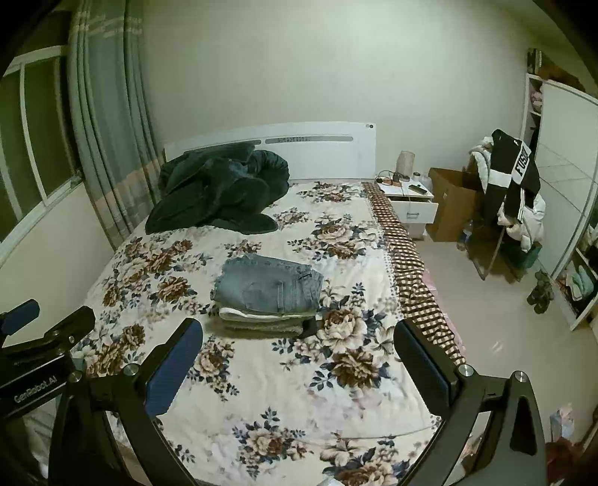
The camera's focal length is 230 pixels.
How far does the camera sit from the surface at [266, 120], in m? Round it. 1.70
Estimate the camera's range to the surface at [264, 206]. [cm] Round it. 147
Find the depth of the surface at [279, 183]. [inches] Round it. 66
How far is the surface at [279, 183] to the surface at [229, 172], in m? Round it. 0.47
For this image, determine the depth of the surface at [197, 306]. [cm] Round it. 89
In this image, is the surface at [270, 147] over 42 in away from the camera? Yes
